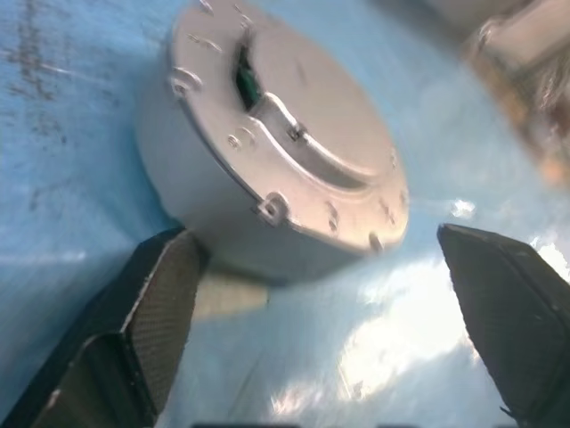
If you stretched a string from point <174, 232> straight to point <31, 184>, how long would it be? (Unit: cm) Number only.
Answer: 3.6
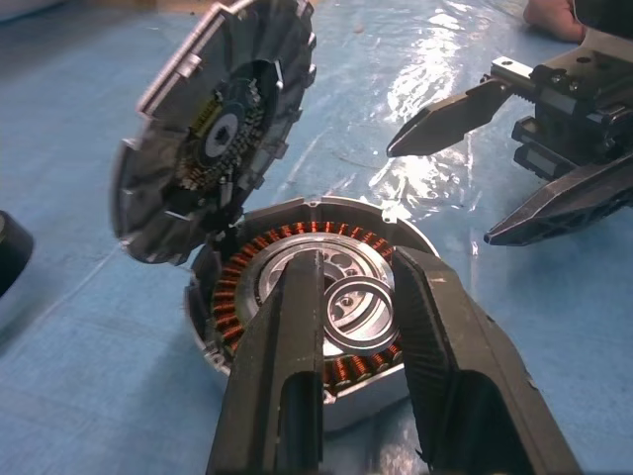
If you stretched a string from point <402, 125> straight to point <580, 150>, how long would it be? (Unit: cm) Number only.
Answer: 13.8
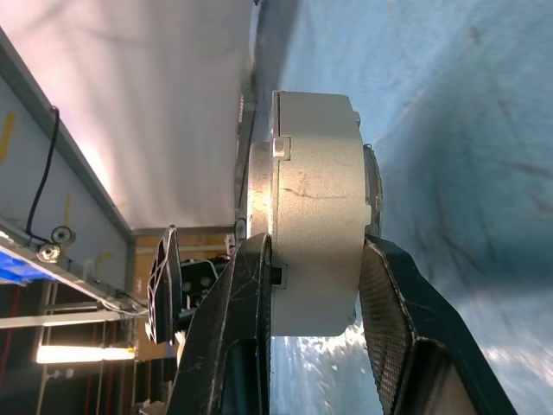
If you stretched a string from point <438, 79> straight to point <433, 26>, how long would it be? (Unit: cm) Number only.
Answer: 2.3
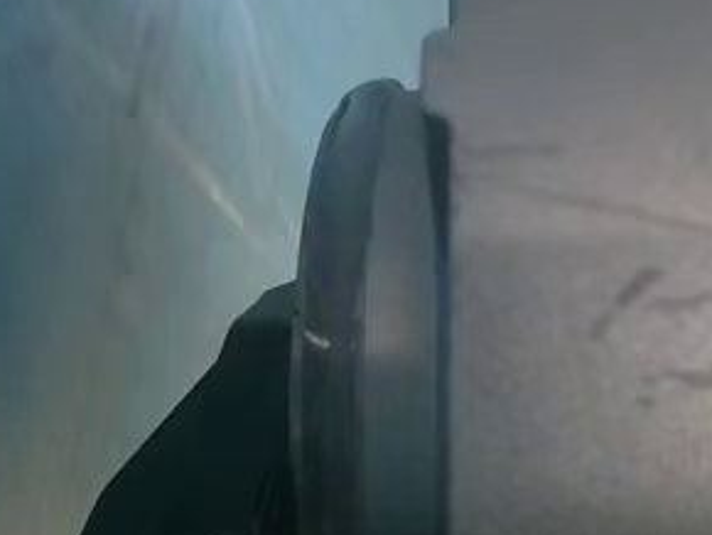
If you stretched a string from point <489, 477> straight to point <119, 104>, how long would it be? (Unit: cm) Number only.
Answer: 9.1
